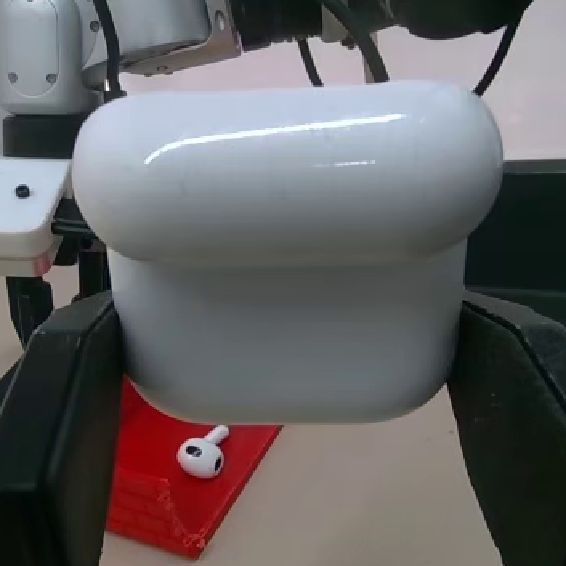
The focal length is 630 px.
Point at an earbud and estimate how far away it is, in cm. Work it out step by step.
Location: (201, 457)
Endpoints: (180, 446), (222, 453)
Size in pixels = sqrt((222 - 180)**2 + (453 - 446)**2) = 43 px
True size ~ 1.7 cm
Distance = focal length * true size / size in pixels = 630 * 1.7 / 43 = 24.9 cm
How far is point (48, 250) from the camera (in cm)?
24.3
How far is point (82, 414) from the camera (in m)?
0.071
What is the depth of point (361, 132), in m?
0.071
